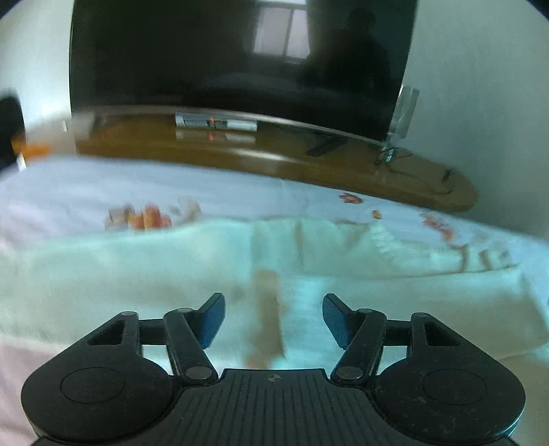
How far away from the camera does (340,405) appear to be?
49 mm

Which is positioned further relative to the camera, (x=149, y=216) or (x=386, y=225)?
(x=386, y=225)

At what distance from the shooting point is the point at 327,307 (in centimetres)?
13.0

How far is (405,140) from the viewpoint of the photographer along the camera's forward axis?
0.895 metres

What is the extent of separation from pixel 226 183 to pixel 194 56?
1.888 feet

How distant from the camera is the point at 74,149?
635 mm

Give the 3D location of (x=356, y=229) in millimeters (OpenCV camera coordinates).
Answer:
(86, -9, 260)

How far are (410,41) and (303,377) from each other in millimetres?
809

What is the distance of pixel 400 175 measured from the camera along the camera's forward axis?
2.277ft

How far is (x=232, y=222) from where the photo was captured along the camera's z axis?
0.781 feet

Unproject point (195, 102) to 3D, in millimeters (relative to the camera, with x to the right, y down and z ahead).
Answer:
(-241, -418, 683)

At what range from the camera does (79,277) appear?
0.514 feet

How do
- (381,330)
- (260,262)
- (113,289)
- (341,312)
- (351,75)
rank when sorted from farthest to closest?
(351,75), (260,262), (113,289), (341,312), (381,330)

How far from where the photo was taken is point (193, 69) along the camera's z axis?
2.020 feet

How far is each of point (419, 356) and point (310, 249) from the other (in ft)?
0.545

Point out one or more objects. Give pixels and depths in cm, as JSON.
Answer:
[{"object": "large dark television", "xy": [240, 55], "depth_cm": 58.5}, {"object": "floral bedsheet", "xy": [103, 192], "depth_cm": 24.6}, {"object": "small cream knitted sweater", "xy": [172, 274], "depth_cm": 18.0}, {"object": "wooden TV bench", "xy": [275, 161], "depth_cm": 63.9}]

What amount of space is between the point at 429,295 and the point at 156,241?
248mm
